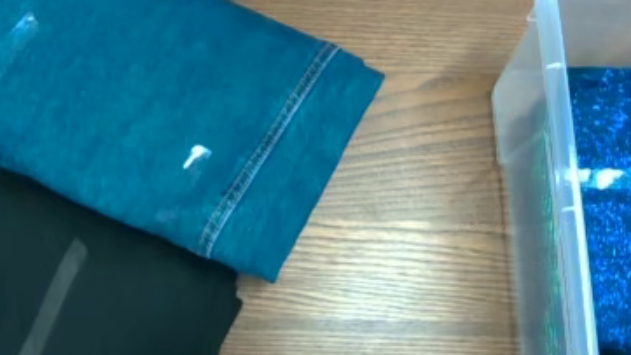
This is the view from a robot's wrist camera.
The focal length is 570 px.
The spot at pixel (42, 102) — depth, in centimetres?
Approx. 38.0 centimetres
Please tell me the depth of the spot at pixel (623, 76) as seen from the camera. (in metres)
Approx. 0.406 metres
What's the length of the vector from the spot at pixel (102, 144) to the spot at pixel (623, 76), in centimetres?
Approx. 36.5 centimetres
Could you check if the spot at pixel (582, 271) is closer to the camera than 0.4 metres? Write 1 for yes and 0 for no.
1
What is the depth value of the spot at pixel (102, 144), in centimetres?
Approx. 37.9 centimetres
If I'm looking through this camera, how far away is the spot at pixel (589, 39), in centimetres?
Approx. 39.8 centimetres
